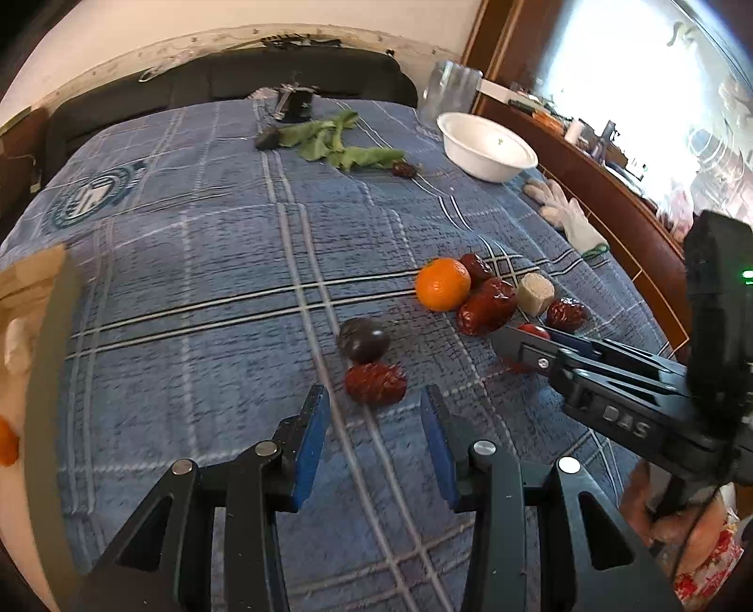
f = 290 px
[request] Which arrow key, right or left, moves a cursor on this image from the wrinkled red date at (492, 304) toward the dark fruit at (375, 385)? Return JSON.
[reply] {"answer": "left"}
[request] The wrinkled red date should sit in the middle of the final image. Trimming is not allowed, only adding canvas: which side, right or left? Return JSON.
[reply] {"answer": "right"}
